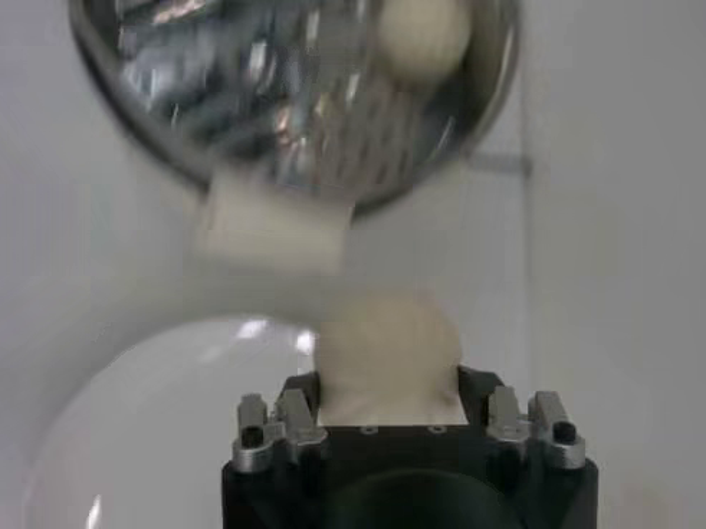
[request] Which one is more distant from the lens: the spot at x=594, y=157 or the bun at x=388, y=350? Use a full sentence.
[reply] Comparing how far the spot at x=594, y=157 and the bun at x=388, y=350 are from the camera, the farther is the spot at x=594, y=157.
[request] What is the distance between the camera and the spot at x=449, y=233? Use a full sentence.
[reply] The distance between the lens and the spot at x=449, y=233 is 564 mm.
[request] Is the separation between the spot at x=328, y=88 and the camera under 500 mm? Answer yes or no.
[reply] yes
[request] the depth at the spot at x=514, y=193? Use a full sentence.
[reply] Along the camera's viewing axis, the spot at x=514, y=193 is 603 mm out.
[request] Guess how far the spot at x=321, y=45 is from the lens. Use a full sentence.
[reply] The picture puts the spot at x=321, y=45 at a depth of 385 mm.
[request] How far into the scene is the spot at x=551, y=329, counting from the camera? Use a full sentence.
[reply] The spot at x=551, y=329 lies at roughly 527 mm from the camera.
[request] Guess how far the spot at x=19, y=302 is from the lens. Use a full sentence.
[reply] The camera sees the spot at x=19, y=302 at a depth of 415 mm.
